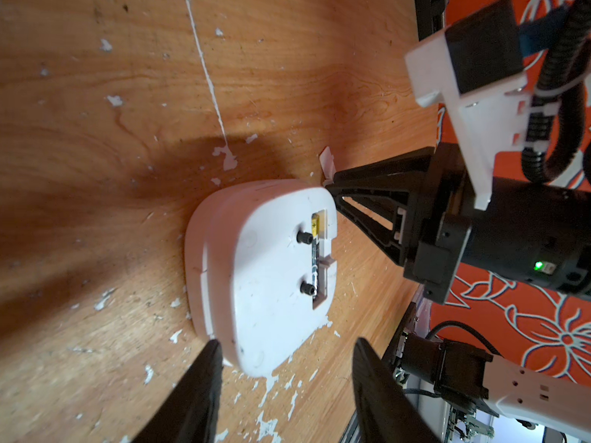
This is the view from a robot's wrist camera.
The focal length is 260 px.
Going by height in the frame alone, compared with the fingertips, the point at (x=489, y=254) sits higher.
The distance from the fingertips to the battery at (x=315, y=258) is 6.5cm.
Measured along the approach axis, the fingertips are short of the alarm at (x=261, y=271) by 3.1cm.
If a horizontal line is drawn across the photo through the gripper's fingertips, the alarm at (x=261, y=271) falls above it.
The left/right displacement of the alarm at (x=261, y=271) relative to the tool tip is 1.2cm left.
